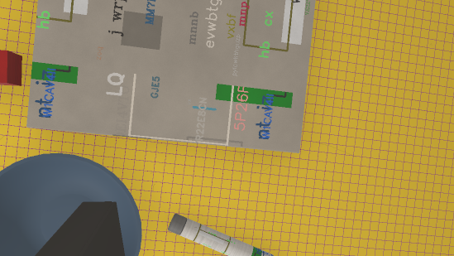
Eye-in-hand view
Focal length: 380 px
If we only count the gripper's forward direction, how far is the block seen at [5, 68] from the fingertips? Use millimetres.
Around 232 millimetres forward.

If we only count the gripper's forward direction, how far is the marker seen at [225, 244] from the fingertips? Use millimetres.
Around 213 millimetres forward.

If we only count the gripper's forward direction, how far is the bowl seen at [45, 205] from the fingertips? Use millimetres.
Around 217 millimetres forward.

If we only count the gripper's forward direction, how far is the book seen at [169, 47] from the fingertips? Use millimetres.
Around 263 millimetres forward.

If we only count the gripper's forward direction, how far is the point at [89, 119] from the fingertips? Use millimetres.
Around 233 millimetres forward.

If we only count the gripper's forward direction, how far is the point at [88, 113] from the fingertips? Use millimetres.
Around 234 millimetres forward.

